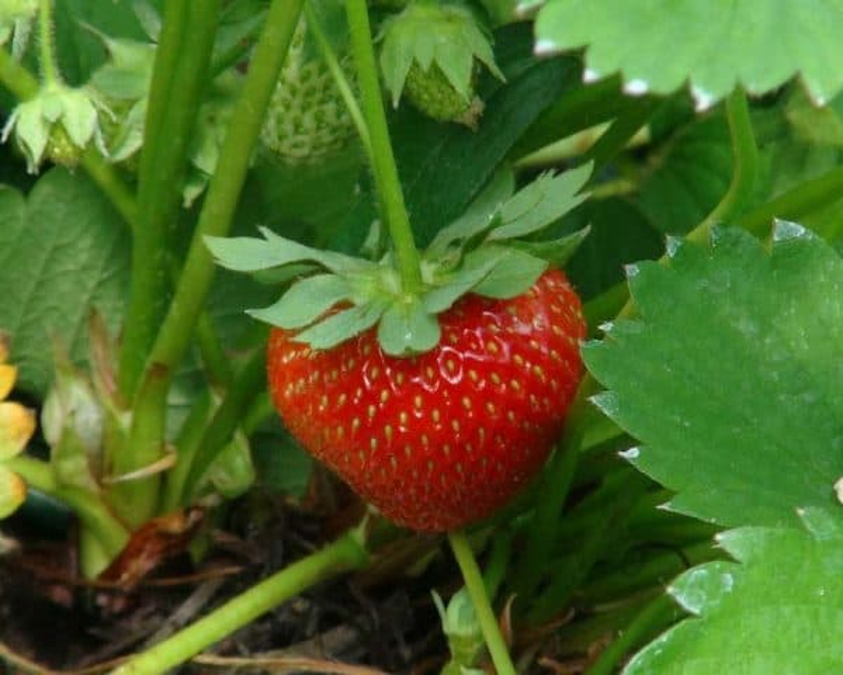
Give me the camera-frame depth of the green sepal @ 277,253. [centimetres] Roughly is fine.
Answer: 28 centimetres, roughly.
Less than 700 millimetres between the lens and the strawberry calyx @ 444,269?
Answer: Yes
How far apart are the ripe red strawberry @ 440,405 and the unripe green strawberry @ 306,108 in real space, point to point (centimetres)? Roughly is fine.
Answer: My estimate is 4 centimetres.
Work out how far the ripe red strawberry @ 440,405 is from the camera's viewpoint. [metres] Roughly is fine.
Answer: Approximately 0.28 metres.
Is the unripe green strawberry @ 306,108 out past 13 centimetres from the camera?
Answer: Yes
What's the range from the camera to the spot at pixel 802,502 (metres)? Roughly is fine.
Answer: Looks like 0.27 metres.
